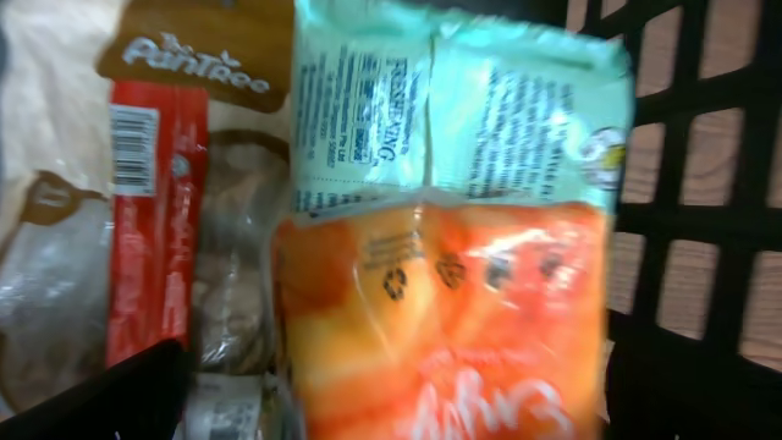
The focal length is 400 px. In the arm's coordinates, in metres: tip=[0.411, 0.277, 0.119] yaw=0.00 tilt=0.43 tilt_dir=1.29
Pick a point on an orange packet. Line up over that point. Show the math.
Orange packet: at (452, 319)
Spot straight below the gripper: (388, 361)
Error right in the picture ~ 0.006 m
Error up in the picture ~ 0.019 m
Picture right, in the arm's axes = (cos(yaw), sin(yaw)) = (cos(0.00), sin(0.00)) = (1.000, 0.000)
Picture up, in the arm's axes = (-sin(yaw), cos(yaw)) = (0.000, 1.000)
Move = error right * picture right + error up * picture up = 0.006 * (1.000, 0.000) + 0.019 * (0.000, 1.000) = (0.006, 0.019) m
Goal = tip + move = (0.411, 0.277) + (0.006, 0.019) = (0.417, 0.296) m
Length of the move = sqrt(0.006**2 + 0.019**2) = 0.01992 m
Lined up to begin with (within 0.02 m)? 0.01992 < 0.02, so yes
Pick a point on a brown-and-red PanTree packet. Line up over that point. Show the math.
Brown-and-red PanTree packet: at (160, 183)
Spot straight below the gripper: (388, 361)
Error right in the picture ~ -0.078 m
Error up in the picture ~ 0.044 m
Picture right, in the arm's axes = (cos(yaw), sin(yaw)) = (cos(0.00), sin(0.00)) = (1.000, 0.000)
Picture up, in the arm's axes = (-sin(yaw), cos(yaw)) = (0.000, 1.000)
Move = error right * picture right + error up * picture up = -0.078 * (1.000, 0.000) + 0.044 * (0.000, 1.000) = (-0.078, 0.044) m
Goal = tip + move = (0.411, 0.277) + (-0.078, 0.044) = (0.333, 0.321) m
Length of the move = sqrt((-0.078)**2 + 0.044**2) = 0.090 m
Lined up to begin with (within 0.02 m)? 0.090 >= 0.02, so no
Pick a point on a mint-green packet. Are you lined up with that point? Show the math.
Mint-green packet: at (464, 111)
Spot straight below the gripper: (388, 361)
Error right in the picture ~ 0.012 m
Error up in the picture ~ 0.056 m
Picture right, in the arm's axes = (cos(yaw), sin(yaw)) = (cos(0.00), sin(0.00)) = (1.000, 0.000)
Picture up, in the arm's axes = (-sin(yaw), cos(yaw)) = (0.000, 1.000)
Move = error right * picture right + error up * picture up = 0.012 * (1.000, 0.000) + 0.056 * (0.000, 1.000) = (0.012, 0.056) m
Goal = tip + move = (0.411, 0.277) + (0.012, 0.056) = (0.423, 0.333) m
Length of the move = sqrt(0.012**2 + 0.056**2) = 0.057 m
Lined up (within 0.02 m)? 0.057 >= 0.02, so no
